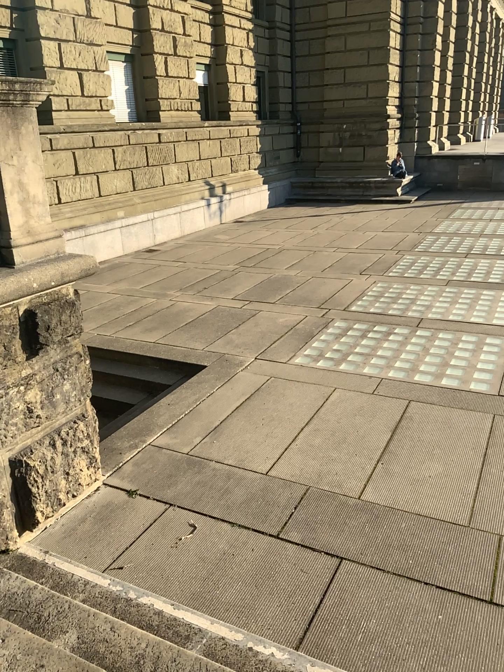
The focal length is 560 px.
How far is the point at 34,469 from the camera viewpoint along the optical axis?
363cm

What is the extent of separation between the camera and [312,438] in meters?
4.73

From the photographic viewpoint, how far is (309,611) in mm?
3057

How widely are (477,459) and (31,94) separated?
400cm

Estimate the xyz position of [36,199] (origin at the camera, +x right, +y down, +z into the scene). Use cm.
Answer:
(-134, -81, 349)

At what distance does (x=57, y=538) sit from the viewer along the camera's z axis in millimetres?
3658

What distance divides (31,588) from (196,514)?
1.21m

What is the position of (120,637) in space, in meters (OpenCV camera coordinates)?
(-0.61, 1.46, 2.63)

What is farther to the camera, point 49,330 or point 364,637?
point 49,330

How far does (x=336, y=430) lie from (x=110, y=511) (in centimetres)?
197

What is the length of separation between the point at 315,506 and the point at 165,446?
1.50 metres

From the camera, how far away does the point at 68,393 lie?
12.5 ft

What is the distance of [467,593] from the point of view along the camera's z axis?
3133 mm

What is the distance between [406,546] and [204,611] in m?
1.33

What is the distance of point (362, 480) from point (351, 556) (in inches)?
30.5

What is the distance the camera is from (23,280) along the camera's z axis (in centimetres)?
332

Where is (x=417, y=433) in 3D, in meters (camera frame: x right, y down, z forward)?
(1.40, 0.88, 4.70)

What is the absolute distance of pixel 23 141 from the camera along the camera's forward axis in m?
3.32

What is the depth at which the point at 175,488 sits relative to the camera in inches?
166
